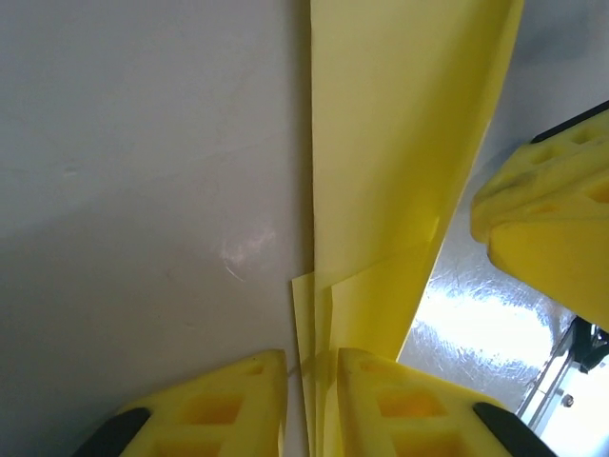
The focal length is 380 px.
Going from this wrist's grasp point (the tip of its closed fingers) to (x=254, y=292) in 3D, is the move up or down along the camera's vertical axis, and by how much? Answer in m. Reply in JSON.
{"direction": "up", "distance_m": 0.020}

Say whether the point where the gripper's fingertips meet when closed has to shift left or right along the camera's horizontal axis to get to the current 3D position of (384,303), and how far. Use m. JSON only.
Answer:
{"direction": "right", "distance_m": 0.023}

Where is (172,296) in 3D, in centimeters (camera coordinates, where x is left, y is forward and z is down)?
(2.6, 7.3, 1.3)

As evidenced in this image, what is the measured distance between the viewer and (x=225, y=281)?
80 millimetres

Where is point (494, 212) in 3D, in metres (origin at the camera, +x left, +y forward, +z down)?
(-0.059, 0.116, -0.005)

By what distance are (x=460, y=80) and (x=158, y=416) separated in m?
0.12

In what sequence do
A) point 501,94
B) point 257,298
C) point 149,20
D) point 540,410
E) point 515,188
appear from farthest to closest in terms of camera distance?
point 540,410 → point 501,94 → point 515,188 → point 257,298 → point 149,20

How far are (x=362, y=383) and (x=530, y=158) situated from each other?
0.10 metres

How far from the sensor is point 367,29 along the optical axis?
0.09 meters

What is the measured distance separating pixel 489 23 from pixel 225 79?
10.2cm

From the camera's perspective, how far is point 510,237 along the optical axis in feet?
0.32

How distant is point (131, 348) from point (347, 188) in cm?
6.1

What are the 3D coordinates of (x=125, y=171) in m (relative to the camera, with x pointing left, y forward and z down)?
(0.030, 0.063, -0.009)

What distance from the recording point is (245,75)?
0.07 metres

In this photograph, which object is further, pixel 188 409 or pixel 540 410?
pixel 540 410

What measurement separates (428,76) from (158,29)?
78 mm

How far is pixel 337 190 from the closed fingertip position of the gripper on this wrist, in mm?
45

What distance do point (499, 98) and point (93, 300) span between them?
0.15 m

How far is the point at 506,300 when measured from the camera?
0.18 m

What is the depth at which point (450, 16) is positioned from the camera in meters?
0.11

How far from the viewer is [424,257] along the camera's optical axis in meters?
0.13

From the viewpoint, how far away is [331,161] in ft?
0.30

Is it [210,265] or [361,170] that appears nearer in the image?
[210,265]

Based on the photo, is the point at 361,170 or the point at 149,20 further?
the point at 361,170

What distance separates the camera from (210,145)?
0.07 m

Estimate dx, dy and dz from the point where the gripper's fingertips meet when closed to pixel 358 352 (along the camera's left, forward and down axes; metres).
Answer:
(-0.011, -0.008, -0.006)

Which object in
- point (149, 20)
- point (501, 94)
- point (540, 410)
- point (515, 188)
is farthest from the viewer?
point (540, 410)
